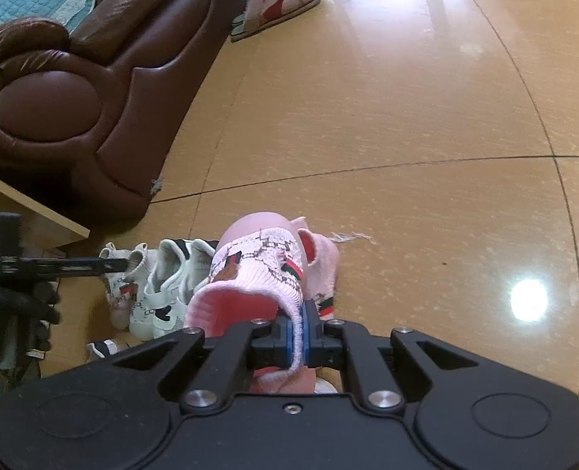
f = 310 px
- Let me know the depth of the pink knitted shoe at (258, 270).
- Looks like 13.2 cm.
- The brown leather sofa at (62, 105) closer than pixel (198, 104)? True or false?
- true
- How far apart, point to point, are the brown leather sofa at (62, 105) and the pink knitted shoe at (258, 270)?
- It's about 45.1 cm.
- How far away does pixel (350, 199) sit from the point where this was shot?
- The camera is 33.4 cm from pixel (350, 199).
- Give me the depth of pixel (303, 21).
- It's about 56.2 cm away.
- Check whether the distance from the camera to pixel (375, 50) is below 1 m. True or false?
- true
